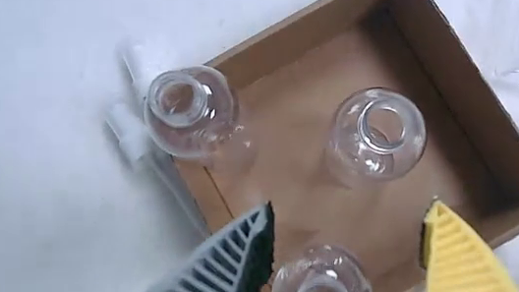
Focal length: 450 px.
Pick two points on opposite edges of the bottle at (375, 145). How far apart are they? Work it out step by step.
Real size ≈ 3.9 cm
Edge pixels: (375, 88), (375, 181)
Size in pixels = 181 - 88 = 93 px
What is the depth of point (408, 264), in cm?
25.0
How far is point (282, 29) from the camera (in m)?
0.222
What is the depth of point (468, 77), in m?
0.226
